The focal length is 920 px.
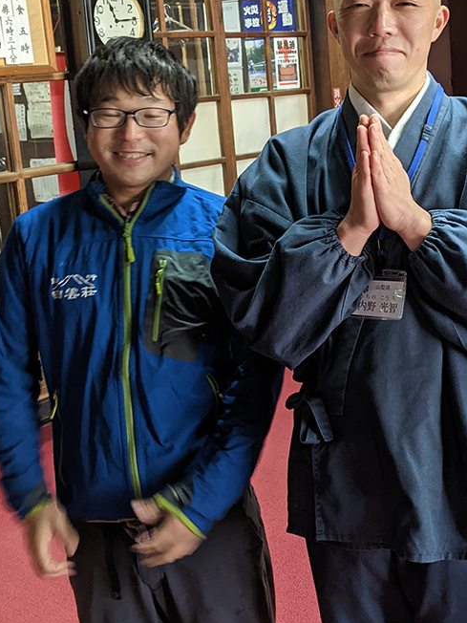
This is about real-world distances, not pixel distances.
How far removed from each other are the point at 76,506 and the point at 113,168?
56 cm

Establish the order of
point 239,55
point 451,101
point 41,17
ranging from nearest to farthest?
point 451,101
point 41,17
point 239,55

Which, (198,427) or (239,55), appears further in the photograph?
(239,55)

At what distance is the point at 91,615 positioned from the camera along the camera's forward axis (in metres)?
1.65

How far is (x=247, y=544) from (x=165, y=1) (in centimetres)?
364

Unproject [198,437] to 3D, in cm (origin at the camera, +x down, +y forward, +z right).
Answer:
(20, 155, -6)

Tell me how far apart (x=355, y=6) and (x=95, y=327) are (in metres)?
0.65

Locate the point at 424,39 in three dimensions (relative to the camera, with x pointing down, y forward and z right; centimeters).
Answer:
(-40, 130, 28)

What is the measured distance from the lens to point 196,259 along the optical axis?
1520 mm

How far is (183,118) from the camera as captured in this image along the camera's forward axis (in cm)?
158

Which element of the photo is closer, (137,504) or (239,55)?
(137,504)

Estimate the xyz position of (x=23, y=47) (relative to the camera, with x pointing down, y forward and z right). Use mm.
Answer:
(-1165, 4074, -925)

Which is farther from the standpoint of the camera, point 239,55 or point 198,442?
point 239,55

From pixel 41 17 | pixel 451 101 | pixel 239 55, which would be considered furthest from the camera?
pixel 239 55

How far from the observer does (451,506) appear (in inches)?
52.5

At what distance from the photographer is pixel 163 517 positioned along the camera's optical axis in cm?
147

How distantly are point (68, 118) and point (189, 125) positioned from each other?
113 inches

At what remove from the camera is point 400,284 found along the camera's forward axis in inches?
49.8

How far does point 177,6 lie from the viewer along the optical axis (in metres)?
4.69

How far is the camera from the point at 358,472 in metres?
1.37

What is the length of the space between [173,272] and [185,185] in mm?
200

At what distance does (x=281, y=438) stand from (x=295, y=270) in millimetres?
2782

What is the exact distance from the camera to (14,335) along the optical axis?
1631 mm
